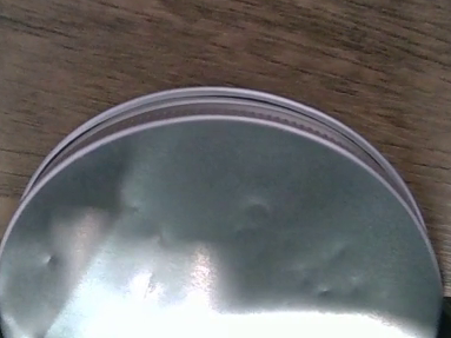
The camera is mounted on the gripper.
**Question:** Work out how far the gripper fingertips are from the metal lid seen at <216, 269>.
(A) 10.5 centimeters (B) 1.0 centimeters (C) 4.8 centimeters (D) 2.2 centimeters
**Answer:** D

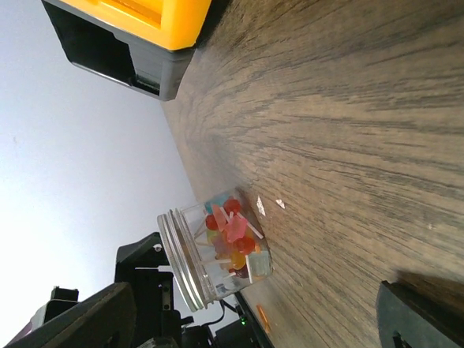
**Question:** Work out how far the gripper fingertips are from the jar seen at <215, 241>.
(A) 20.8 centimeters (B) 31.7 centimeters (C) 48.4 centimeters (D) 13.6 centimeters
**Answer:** D

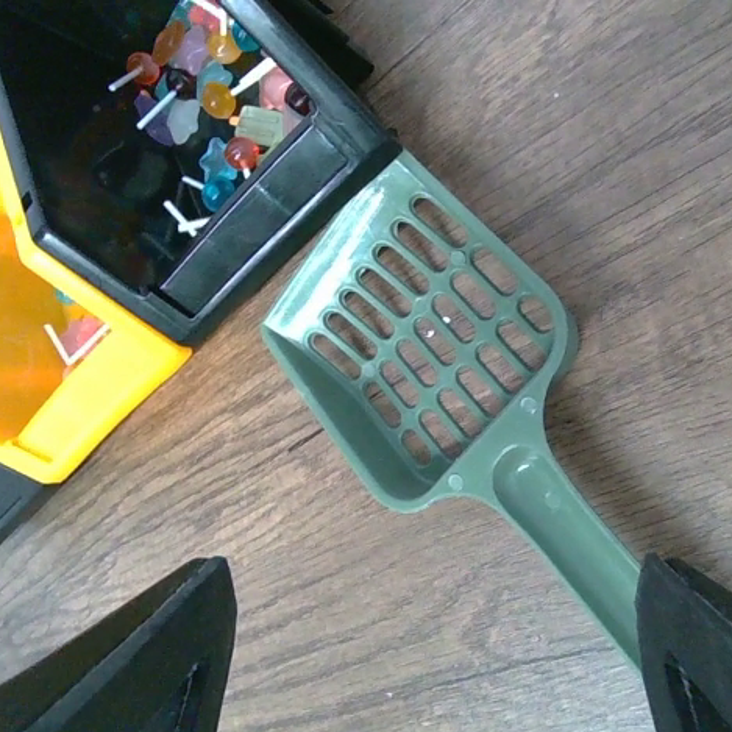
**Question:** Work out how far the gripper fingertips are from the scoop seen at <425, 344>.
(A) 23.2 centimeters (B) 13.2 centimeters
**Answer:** B

